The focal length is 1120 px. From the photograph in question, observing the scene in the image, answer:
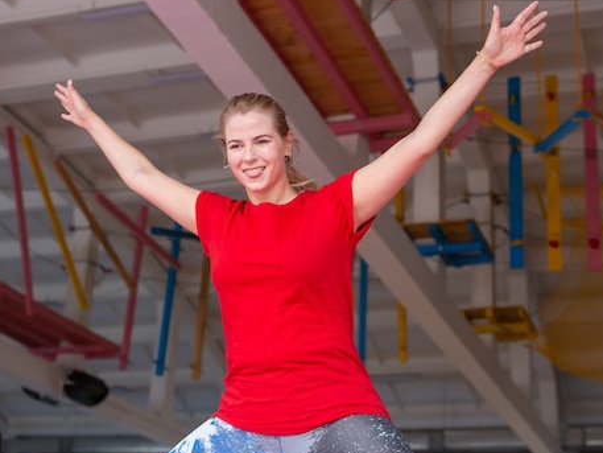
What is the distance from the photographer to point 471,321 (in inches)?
431

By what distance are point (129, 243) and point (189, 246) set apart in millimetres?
871

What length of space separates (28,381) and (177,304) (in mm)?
3452

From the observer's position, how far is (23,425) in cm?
1889

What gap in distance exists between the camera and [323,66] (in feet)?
20.7

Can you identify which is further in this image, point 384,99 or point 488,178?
point 488,178

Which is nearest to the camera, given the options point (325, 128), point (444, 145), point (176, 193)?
point (176, 193)

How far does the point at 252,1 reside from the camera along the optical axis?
18.8ft

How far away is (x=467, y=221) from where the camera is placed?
28.9 ft

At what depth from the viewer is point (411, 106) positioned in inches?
275

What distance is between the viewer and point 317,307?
2.02 m

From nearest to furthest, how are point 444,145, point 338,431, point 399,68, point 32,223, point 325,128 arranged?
1. point 338,431
2. point 325,128
3. point 444,145
4. point 399,68
5. point 32,223

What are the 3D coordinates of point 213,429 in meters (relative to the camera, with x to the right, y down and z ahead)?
(-0.16, 0.37, 2.00)

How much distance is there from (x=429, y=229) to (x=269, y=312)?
22.5ft

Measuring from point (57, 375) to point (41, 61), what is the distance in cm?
313

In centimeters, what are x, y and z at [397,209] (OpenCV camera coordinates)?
(80, -14, 930)

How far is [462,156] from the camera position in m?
11.3

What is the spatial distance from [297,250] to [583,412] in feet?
49.3

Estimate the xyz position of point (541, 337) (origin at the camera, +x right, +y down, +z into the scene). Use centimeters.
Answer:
(242, 112, 1125)

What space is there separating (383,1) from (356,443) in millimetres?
7573

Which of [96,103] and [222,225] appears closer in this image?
[222,225]

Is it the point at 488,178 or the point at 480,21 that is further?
the point at 488,178

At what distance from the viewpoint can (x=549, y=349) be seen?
27.4ft
